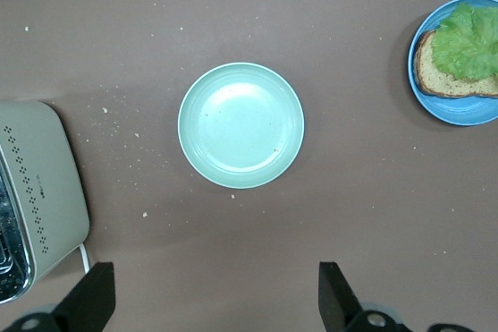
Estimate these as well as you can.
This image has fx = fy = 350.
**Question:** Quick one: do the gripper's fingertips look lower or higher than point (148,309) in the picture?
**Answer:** Higher.

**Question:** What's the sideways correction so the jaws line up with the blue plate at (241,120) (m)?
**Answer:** 0.013m right.

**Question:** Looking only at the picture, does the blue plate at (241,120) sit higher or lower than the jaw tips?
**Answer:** Higher.

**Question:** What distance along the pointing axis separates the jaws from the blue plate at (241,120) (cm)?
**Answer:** 39.8cm.

